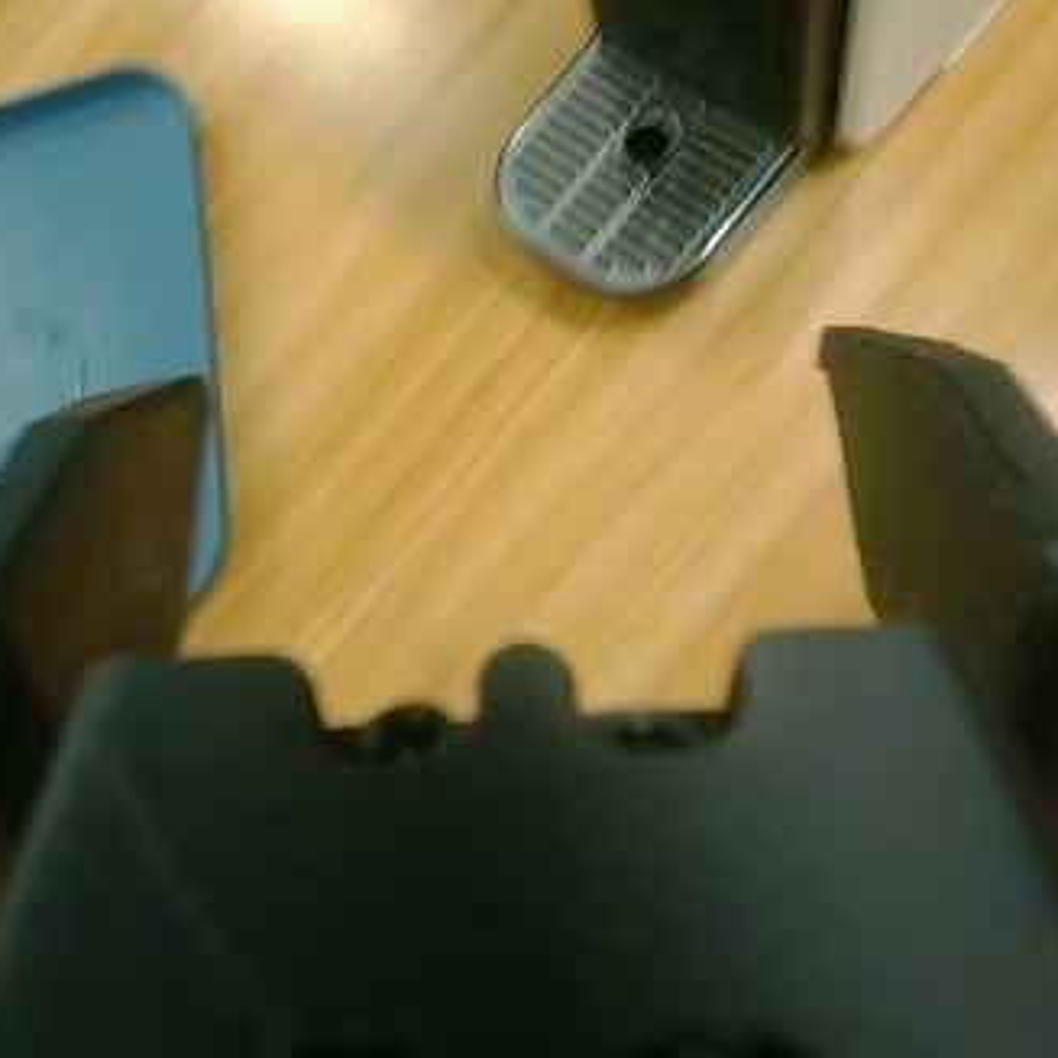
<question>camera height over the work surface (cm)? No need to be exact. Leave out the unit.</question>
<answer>31</answer>
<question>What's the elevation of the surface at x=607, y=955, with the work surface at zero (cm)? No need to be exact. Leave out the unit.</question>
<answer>26</answer>
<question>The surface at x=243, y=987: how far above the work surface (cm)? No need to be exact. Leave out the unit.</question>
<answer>26</answer>
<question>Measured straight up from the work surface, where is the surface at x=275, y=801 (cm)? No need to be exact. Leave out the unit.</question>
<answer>26</answer>
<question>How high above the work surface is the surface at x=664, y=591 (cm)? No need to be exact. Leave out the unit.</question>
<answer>0</answer>
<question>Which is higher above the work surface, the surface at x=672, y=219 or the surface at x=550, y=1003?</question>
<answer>surface at x=550, y=1003</answer>
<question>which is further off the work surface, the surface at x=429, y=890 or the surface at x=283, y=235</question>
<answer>surface at x=429, y=890</answer>
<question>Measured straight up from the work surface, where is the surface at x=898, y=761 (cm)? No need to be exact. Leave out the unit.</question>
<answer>25</answer>
